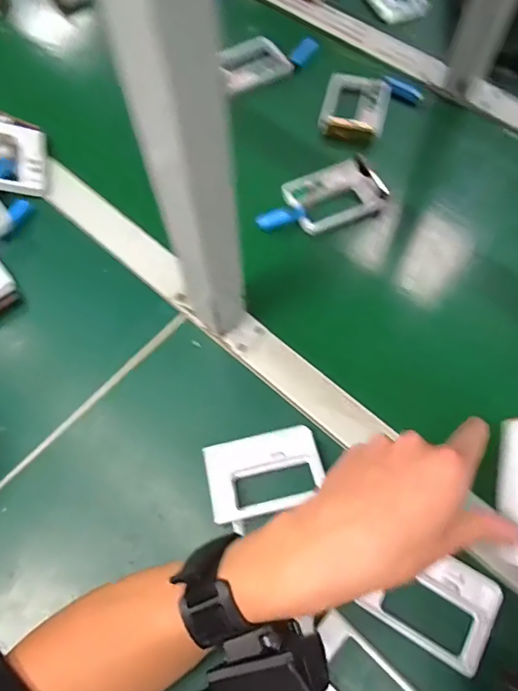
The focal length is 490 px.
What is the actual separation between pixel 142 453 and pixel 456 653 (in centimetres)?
30.3

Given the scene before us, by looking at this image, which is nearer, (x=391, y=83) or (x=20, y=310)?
(x=20, y=310)

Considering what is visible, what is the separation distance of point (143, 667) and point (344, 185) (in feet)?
1.613

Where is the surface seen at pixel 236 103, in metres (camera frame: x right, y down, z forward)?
(-0.028, -0.301, 0.606)

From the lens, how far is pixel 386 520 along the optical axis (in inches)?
9.94

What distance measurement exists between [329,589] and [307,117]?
0.558 m

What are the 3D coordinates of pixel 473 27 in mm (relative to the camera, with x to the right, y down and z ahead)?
(248, -367, 563)

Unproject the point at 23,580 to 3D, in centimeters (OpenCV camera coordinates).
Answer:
(-19.7, 19.6, 40.8)

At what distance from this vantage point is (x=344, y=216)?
0.537 meters

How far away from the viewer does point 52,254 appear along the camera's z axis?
1.695ft

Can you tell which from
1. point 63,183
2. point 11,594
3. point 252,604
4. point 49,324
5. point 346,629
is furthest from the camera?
point 63,183

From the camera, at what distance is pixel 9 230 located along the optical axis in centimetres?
52.6

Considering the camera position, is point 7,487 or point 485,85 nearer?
point 7,487

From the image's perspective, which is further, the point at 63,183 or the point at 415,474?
the point at 63,183

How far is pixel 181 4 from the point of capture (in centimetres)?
21.1

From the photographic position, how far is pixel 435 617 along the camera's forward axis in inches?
15.02

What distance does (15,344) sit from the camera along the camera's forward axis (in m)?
0.484

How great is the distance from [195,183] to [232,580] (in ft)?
0.734

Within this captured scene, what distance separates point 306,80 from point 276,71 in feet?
0.135

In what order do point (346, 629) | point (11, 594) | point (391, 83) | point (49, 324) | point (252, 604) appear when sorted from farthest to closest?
point (391, 83) → point (49, 324) → point (11, 594) → point (346, 629) → point (252, 604)

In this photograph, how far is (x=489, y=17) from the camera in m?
0.551

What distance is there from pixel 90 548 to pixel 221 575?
216mm

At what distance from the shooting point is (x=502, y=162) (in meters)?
0.626
